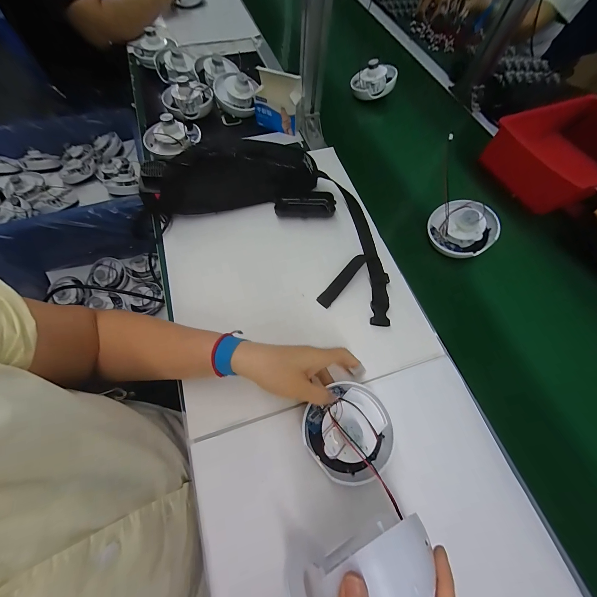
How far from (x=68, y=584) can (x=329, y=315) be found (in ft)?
1.23

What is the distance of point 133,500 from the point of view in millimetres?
215

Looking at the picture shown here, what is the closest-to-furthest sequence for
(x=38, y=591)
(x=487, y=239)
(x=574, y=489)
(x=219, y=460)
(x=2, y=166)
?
(x=38, y=591), (x=219, y=460), (x=487, y=239), (x=574, y=489), (x=2, y=166)

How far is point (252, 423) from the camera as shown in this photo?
14.10 inches

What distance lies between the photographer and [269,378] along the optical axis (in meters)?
0.29

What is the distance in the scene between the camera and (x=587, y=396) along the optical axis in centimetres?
60.7

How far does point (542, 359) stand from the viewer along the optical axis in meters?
0.68

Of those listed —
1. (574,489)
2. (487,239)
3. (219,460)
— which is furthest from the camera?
(574,489)

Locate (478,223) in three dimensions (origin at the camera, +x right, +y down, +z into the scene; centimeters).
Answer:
(29.6, -12.3, 44.2)

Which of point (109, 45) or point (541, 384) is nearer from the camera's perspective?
point (541, 384)

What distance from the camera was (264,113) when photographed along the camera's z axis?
60.3cm

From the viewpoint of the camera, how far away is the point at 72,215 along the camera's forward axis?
709mm

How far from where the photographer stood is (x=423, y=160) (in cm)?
85.0

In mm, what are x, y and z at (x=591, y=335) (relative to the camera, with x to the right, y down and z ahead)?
(691, 88, 634)

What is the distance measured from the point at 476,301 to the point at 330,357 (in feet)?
2.08

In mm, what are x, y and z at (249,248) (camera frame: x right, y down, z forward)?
(-90, -92, 493)

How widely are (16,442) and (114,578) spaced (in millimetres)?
116

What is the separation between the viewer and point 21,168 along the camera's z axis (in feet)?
2.91

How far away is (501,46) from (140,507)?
1.00m

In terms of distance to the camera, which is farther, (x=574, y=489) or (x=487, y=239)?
(x=574, y=489)

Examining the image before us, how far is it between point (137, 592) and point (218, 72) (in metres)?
0.89

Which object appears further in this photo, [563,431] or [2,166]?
[2,166]

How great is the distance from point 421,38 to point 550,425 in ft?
3.72
